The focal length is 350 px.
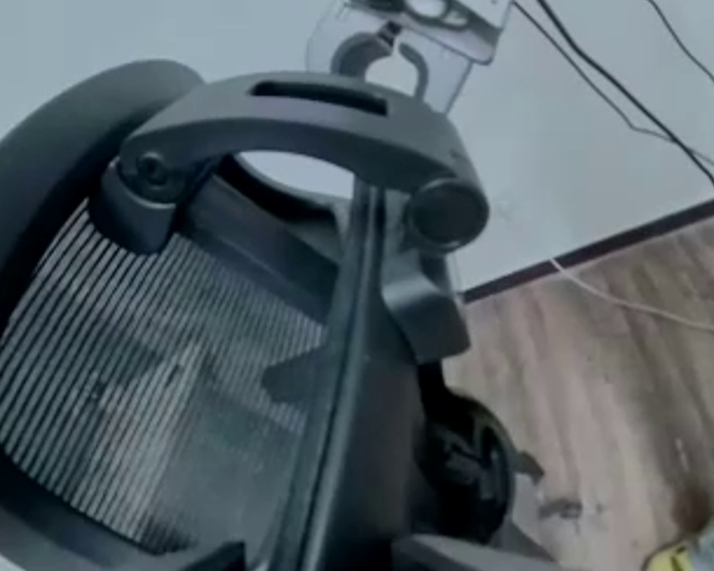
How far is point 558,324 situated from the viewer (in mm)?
1125

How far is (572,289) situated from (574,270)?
7.6 cm

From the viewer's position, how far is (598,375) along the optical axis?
3.075 ft

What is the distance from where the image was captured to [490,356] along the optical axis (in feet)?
3.904

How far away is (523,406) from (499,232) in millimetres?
570

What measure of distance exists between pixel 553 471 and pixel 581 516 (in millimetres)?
142

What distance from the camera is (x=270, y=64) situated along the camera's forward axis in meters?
0.907

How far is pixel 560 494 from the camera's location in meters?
0.776

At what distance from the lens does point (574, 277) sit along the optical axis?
119.5cm

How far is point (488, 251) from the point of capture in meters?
1.253

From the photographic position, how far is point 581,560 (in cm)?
63.0

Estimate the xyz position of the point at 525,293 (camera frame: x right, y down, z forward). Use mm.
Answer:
(621, 14, 1286)

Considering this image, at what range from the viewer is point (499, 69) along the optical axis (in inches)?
35.43

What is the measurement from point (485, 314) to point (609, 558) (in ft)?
2.897

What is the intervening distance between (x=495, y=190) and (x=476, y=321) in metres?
0.475

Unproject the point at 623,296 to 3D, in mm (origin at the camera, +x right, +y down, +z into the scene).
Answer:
(864, -4, 1049)

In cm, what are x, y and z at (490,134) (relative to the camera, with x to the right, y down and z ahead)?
(38.4, -44.1, 101.4)
